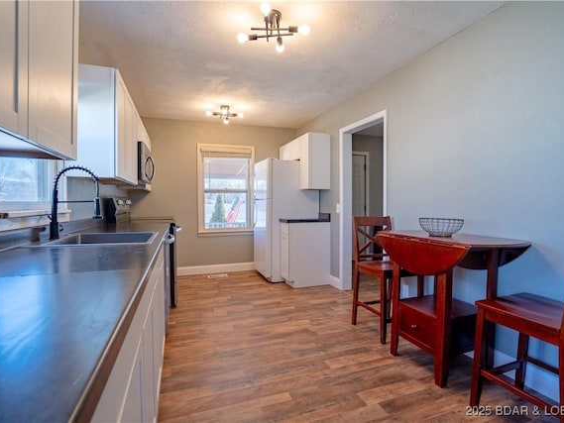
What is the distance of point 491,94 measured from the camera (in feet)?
6.83

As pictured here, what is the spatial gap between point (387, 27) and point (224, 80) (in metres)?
1.74

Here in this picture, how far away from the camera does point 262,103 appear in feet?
13.3

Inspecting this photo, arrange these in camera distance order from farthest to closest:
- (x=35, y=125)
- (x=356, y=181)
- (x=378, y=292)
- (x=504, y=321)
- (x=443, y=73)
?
1. (x=356, y=181)
2. (x=378, y=292)
3. (x=443, y=73)
4. (x=504, y=321)
5. (x=35, y=125)

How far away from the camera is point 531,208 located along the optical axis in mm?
1841

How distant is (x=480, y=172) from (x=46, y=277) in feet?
8.23

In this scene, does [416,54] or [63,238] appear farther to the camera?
[416,54]

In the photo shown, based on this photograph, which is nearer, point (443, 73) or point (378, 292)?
point (443, 73)

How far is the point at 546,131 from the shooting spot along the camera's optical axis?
5.80ft

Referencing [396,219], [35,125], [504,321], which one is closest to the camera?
[35,125]

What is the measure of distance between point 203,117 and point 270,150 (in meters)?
1.21

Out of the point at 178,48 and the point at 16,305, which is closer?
the point at 16,305

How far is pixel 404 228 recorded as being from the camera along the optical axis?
2.90 m

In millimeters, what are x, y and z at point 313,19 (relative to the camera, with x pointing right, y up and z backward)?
(231, 1385, -2185)

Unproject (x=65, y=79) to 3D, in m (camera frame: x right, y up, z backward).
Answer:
(-0.94, 0.57, -1.35)

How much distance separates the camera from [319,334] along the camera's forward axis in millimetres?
2626

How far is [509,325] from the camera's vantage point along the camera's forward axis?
152cm

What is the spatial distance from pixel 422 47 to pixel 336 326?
101 inches

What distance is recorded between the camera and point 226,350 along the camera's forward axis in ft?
7.79

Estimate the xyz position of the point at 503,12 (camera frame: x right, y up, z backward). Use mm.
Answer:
(1486, 1337, -2000)

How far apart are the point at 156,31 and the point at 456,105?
2.39m

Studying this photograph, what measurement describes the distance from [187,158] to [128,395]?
445cm

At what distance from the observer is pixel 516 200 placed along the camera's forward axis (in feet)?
6.29
